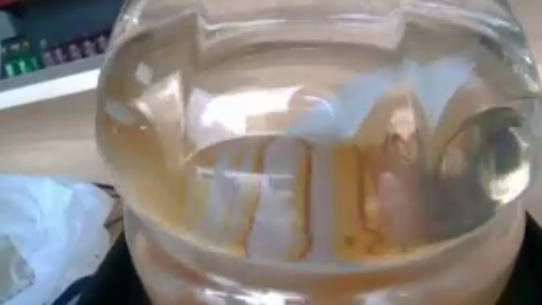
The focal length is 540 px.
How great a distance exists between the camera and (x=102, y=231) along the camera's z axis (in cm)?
47.9

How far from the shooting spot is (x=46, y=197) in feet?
1.821

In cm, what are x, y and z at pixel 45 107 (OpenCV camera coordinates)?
(-30.2, -5.8, 72.9)

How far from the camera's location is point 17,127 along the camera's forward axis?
0.771 m

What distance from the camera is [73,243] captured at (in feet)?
1.510

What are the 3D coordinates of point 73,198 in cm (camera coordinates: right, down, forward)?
(-19.4, 4.6, 52.9)

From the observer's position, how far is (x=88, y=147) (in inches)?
28.69

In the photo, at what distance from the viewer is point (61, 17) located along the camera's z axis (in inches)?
91.49

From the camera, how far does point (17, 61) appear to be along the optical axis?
2203 mm

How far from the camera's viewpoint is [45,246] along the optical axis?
53.4 cm

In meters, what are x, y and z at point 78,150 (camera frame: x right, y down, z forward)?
(-0.265, -0.001, 0.744)

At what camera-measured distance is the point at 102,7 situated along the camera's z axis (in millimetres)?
2237
